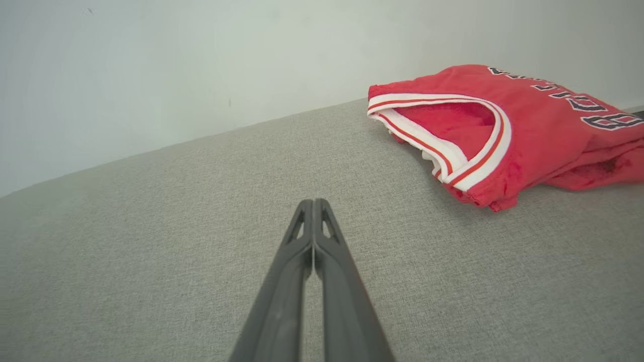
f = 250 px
Checking: how far is the garment at (503, 126) from my camera right now? Answer: Roughly 19.1 cm.
Compute the depth of the surface at (575, 260) in camera coordinates. Answer: 16.4 cm from the camera.
How far does the surface at (451, 173) lie from the point of view of this shot? Answer: Approximately 18.7 cm.
In three-dimensional space, how far apart are the garment at (503, 126) and the surface at (253, 101)? Answer: approx 54.1 cm
The surface at (544, 264) is how far from the camera? Answer: Looks like 16.6 cm.
I'd like to know the distance between the surface at (544, 264) and the surface at (566, 239). Answer: Straight line: 3.1 cm.
